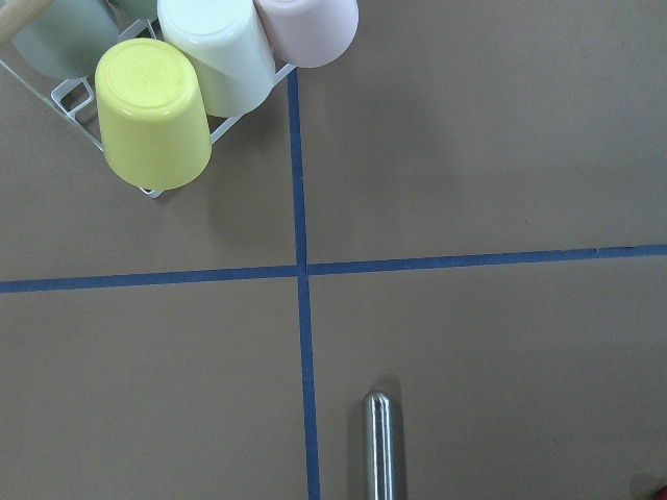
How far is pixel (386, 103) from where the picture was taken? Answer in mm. 450 millimeters
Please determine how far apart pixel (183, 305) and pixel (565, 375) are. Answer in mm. 336 millimeters
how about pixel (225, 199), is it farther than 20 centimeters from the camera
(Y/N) Y
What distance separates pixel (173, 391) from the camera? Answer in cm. 40.8 centimeters
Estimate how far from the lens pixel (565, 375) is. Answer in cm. 42.0 centimeters
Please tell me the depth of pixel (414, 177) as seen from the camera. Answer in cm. 44.1 centimeters
